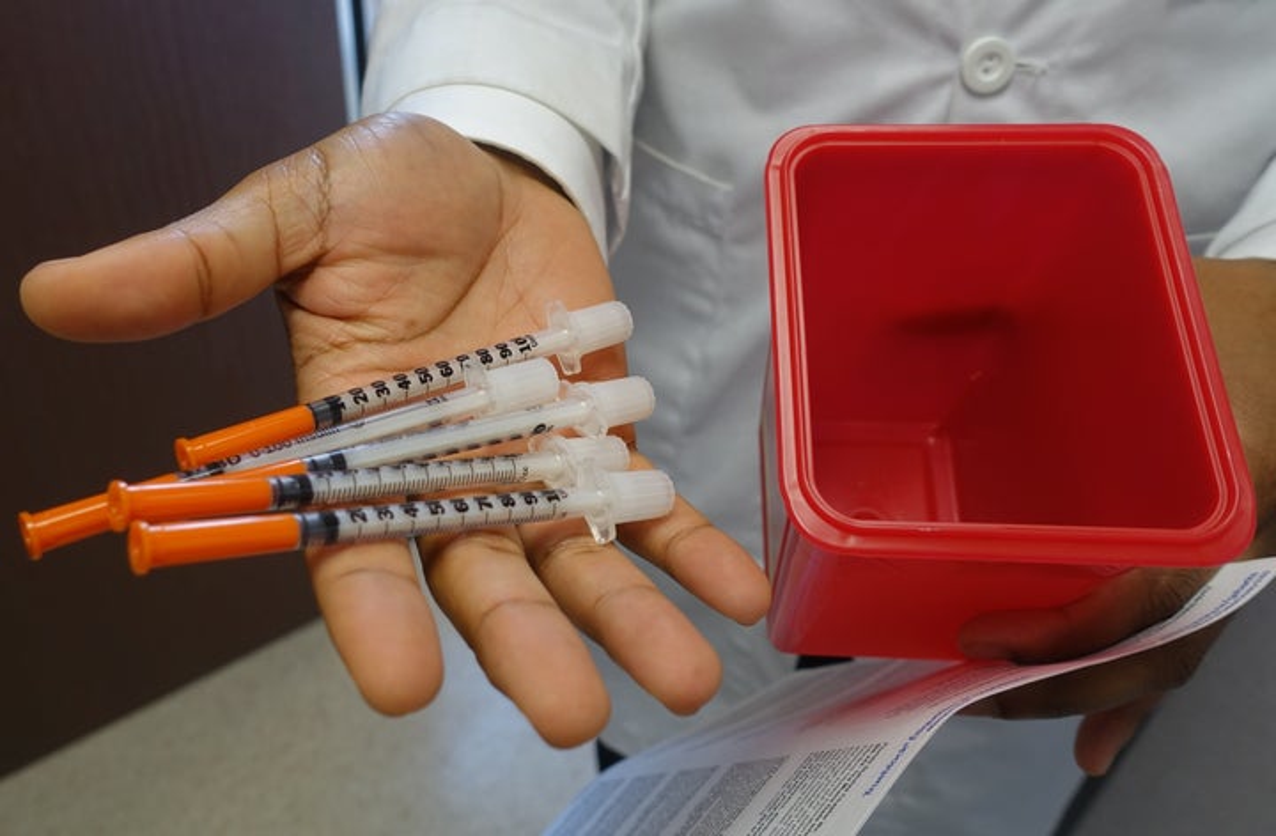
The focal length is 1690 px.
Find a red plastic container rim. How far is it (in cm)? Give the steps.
Location: (996, 535)
Opposite edges: (770, 224), (1244, 546)
Apparent span = sqrt((1244 - 770)^2 + (546 - 224)^2) = 573 px
Real span: about 13.0 cm
Distance from the camera = focal length * real span / apparent span = 1690 * 13.0 / 573 = 38.3 cm
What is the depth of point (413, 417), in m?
0.426
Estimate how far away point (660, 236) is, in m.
0.514
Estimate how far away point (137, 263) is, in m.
0.390
